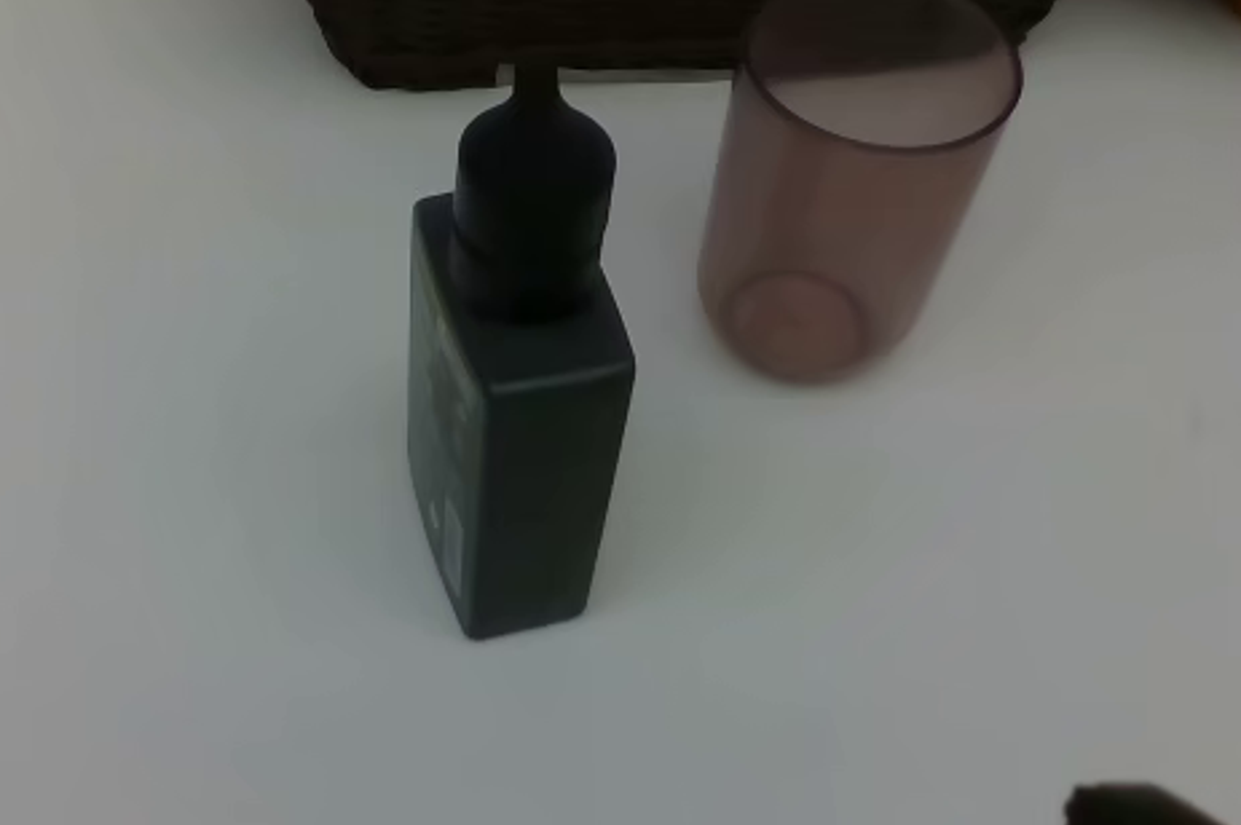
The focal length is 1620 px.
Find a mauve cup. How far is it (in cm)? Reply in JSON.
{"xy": [875, 95], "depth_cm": 41.3}
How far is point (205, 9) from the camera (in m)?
0.55
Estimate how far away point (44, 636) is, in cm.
40.6
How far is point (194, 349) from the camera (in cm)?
46.4
